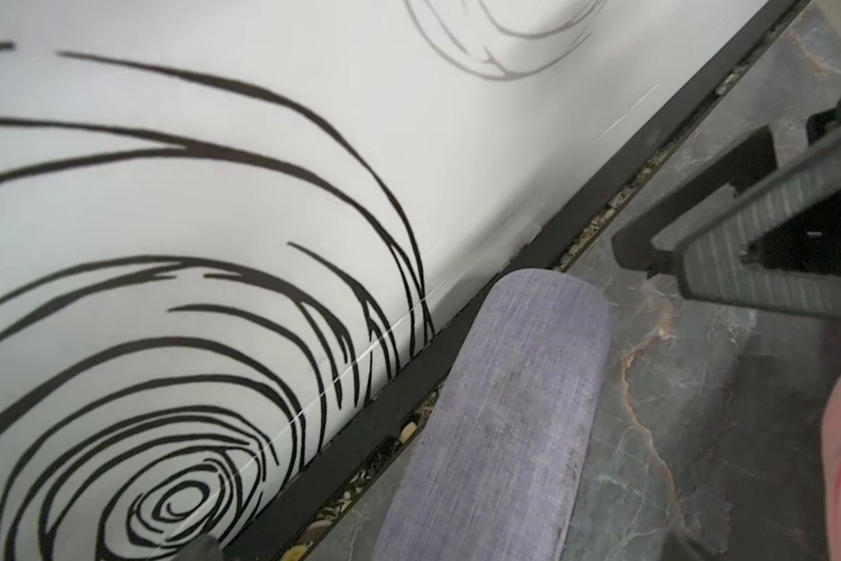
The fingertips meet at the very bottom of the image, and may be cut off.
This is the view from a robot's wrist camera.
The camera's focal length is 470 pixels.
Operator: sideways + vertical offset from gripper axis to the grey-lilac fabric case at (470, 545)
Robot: 1.0 cm to the right, 5.7 cm down.
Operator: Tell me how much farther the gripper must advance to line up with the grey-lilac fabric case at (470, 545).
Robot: 4.5 cm.
